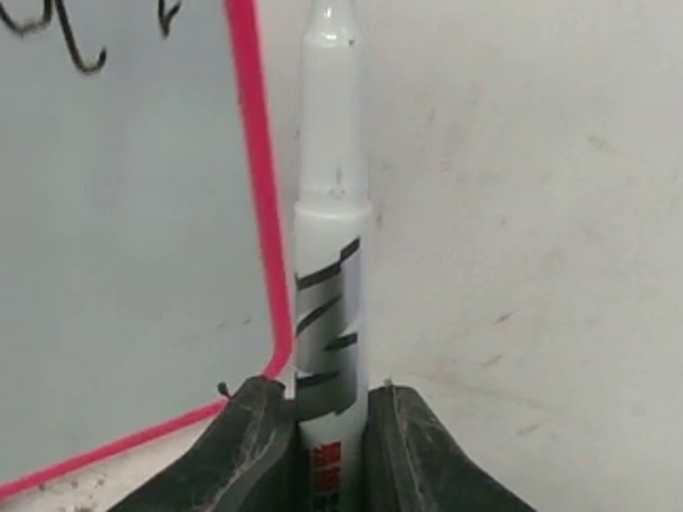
Find the depth of pixel (142, 352).
236 millimeters.

How far is pixel (32, 212) from where the picture was taken?
182 millimeters, roughly.

Would you say pixel (113, 364) sits under 430 millimeters away from the camera? (Y/N)
Y

pixel (521, 96) or pixel (157, 462) nearer to camera
Going with pixel (157, 462).

how far apart pixel (32, 212) and pixel (529, 341)
About 189 millimeters apart.

Camera distance of pixel (519, 240)?
Depth: 324 millimeters.

